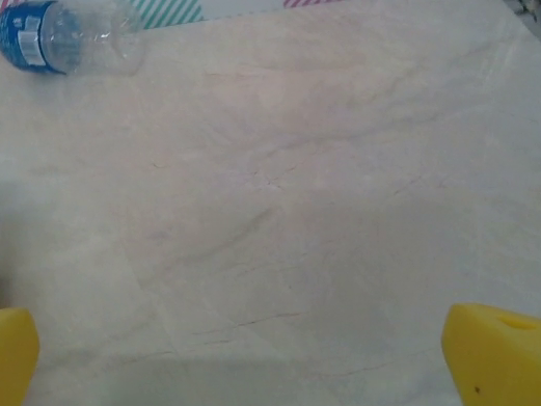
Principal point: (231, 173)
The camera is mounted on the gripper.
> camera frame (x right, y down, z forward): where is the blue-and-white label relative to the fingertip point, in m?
(-0.187, -0.167, 0.260)
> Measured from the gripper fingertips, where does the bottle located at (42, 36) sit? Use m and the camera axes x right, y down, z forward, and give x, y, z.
(-0.167, -0.154, 0.260)
